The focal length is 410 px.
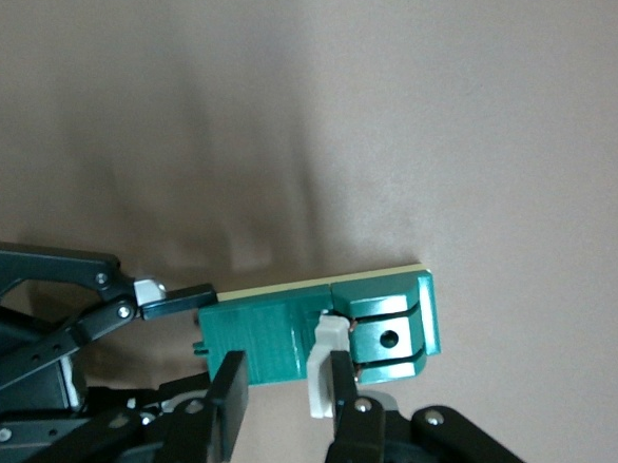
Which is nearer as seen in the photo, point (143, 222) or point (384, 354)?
point (384, 354)

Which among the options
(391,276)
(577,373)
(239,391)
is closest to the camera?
(239,391)

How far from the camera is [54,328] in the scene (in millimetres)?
189

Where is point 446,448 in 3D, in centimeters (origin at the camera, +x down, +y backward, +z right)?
(5.2, -9.7, 3.3)

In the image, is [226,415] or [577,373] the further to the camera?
[577,373]

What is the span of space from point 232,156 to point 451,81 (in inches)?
4.84

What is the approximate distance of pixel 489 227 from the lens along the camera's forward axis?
0.224 meters

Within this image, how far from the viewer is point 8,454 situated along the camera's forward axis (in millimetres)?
180

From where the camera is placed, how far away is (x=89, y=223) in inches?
8.76

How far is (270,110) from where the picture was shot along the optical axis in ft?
0.708

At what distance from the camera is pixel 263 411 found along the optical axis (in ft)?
0.778

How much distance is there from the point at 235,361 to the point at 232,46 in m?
0.157

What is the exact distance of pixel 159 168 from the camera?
0.719 feet

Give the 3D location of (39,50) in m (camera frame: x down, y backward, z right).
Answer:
(-0.095, -0.211, -0.141)

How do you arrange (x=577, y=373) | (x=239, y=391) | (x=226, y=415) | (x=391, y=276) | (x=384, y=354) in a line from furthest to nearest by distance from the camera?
(x=577, y=373) → (x=391, y=276) → (x=384, y=354) → (x=239, y=391) → (x=226, y=415)

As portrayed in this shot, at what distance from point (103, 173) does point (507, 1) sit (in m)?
0.231

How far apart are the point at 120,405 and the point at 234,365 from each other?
0.094m

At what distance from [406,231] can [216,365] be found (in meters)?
0.122

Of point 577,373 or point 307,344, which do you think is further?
point 577,373

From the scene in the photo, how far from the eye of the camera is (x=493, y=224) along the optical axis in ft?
0.733

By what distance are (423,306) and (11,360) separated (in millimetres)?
187

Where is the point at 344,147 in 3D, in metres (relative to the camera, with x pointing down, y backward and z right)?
(-0.045, -0.218, 0.019)

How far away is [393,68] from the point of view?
0.699ft
